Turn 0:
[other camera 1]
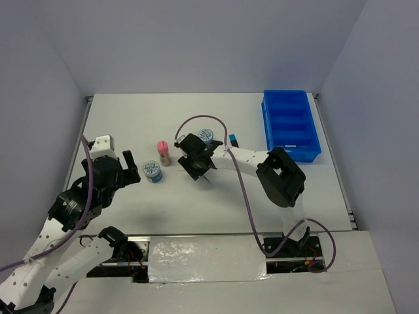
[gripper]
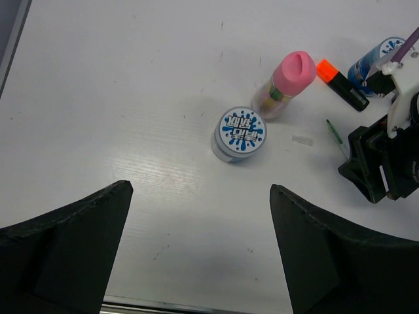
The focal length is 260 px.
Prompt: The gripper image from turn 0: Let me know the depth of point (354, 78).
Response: The distance from the camera to point (354, 78) is 0.416 m.

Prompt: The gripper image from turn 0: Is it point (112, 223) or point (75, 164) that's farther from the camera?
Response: Between point (112, 223) and point (75, 164), the object deeper in the scene is point (75, 164).

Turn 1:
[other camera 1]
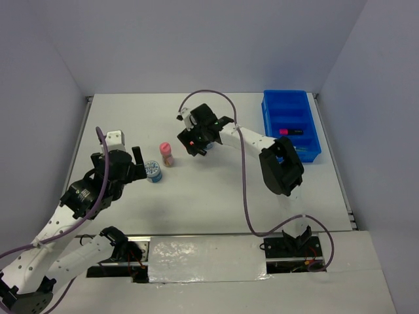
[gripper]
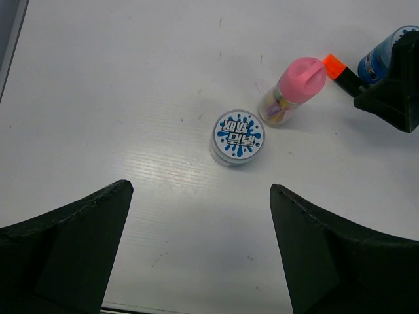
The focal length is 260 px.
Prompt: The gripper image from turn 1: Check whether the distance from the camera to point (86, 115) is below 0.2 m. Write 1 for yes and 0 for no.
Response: 0

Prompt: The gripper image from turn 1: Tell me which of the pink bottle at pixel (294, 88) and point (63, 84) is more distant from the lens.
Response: Looking at the pink bottle at pixel (294, 88) and point (63, 84), the one further back is point (63, 84).

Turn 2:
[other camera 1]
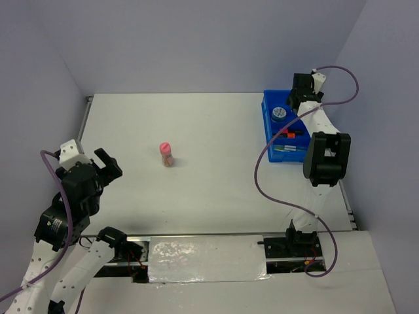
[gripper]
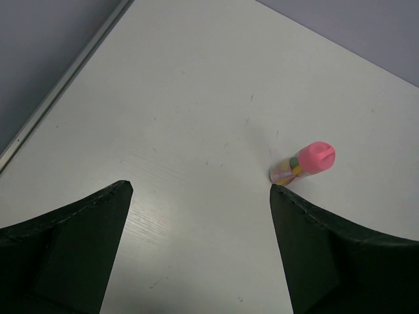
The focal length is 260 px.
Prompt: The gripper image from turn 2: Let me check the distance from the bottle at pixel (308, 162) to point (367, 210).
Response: As the crow flies, the bottle at pixel (308, 162) to point (367, 210) is 0.234 m.

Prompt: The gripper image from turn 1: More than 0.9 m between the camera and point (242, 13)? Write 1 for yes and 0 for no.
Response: 0

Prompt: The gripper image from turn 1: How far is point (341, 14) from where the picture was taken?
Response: The distance from the camera to point (341, 14) is 0.415 m.

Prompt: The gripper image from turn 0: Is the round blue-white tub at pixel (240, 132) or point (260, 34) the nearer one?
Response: Of the round blue-white tub at pixel (240, 132) and point (260, 34), the camera is closer to the round blue-white tub at pixel (240, 132).

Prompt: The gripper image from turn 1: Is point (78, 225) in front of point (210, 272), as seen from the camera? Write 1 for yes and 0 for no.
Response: 1

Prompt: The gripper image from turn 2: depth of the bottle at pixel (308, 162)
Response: The bottle at pixel (308, 162) lies at roughly 0.354 m from the camera.

